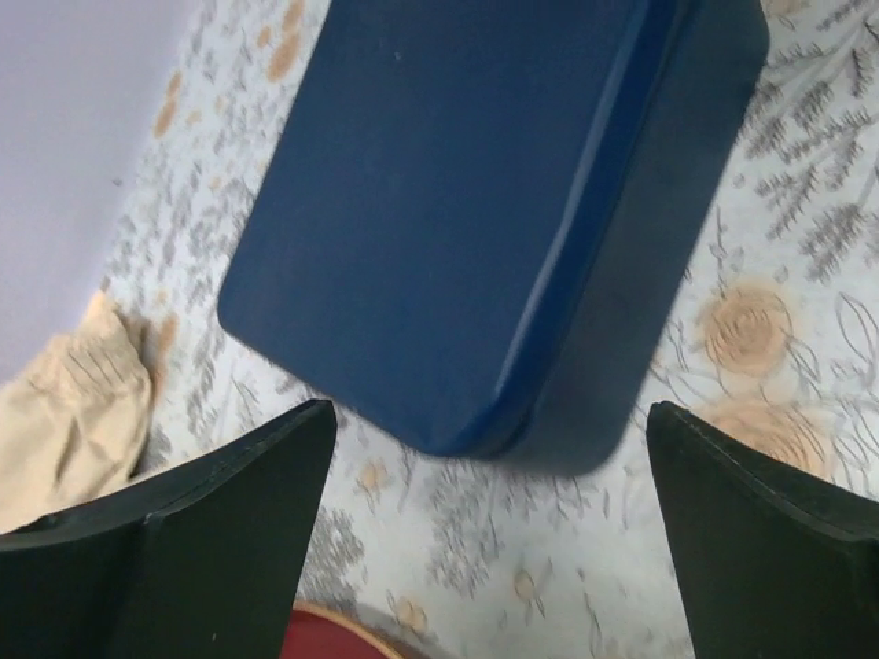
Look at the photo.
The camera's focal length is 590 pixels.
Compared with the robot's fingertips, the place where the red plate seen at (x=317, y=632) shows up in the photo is lower.
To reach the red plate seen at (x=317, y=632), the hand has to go left.
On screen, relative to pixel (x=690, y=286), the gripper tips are lower.
